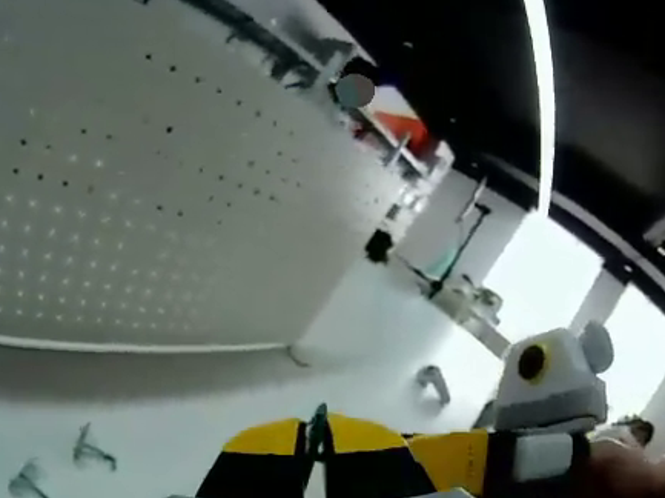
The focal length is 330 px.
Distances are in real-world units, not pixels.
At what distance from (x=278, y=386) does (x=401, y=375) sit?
0.410 meters

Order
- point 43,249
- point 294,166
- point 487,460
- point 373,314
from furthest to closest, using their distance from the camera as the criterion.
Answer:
point 373,314
point 294,166
point 43,249
point 487,460

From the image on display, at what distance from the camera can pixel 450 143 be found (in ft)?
16.088

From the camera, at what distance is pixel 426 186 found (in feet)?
16.132

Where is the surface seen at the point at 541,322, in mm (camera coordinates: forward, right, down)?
(4437, 3426, 1125)

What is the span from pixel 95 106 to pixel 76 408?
29.3 centimetres

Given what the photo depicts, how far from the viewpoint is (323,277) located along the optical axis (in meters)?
0.554

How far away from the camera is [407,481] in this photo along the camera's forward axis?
0.195 feet

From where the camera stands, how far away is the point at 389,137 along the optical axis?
3.563 metres

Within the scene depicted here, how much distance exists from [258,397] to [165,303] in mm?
194

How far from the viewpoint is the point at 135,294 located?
12.73 inches

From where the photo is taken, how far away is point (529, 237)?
481.8 cm

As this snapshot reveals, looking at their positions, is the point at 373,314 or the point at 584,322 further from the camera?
the point at 584,322

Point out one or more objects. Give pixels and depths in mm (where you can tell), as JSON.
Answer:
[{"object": "small dark green hook", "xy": [318, 426]}, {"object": "white perforated mounting plate", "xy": [103, 174], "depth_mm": 235}, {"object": "separate grey hook", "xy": [433, 383], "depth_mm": 785}]

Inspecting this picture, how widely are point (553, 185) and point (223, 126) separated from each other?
503.7 cm

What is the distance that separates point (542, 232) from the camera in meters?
4.730

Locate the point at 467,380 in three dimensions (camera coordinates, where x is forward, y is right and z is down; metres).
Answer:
(1.028, 0.490, 0.458)

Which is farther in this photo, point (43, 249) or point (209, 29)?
point (209, 29)
